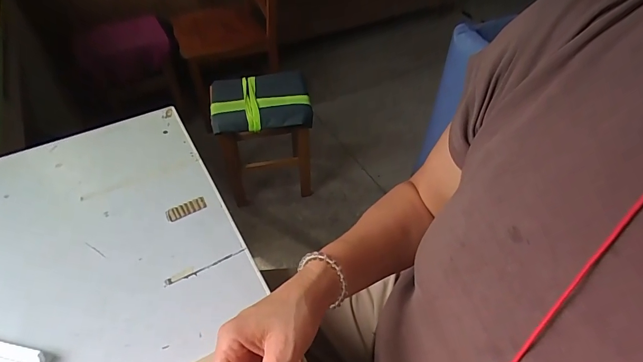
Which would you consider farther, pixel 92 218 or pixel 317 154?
pixel 317 154

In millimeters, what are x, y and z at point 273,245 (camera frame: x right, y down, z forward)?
(-184, 244, 1366)

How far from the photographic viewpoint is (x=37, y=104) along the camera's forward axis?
109.5cm

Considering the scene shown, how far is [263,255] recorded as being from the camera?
4.395 ft

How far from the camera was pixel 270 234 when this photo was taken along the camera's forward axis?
1382mm

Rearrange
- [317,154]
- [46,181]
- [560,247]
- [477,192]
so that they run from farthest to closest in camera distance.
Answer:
[317,154]
[46,181]
[477,192]
[560,247]

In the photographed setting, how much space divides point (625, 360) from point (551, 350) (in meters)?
0.03

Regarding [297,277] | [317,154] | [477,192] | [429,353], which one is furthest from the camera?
[317,154]

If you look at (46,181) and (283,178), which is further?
(283,178)

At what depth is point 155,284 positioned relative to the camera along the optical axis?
460 mm

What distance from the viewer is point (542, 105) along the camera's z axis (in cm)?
23.2

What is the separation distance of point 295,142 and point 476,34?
82.6cm

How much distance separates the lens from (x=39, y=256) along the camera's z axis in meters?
0.48

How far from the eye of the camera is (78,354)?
0.40 m

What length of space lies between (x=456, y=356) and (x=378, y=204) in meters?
0.20

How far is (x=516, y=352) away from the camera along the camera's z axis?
21.5 centimetres

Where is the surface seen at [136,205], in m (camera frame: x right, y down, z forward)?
(-0.286, 0.038, 0.554)

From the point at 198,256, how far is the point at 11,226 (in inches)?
10.95

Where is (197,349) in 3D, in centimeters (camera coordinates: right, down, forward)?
(-14.2, 19.2, 41.0)

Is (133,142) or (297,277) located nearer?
(297,277)

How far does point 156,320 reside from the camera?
17.12 inches

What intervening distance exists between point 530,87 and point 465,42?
77.6cm

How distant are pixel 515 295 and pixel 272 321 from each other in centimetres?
17.8
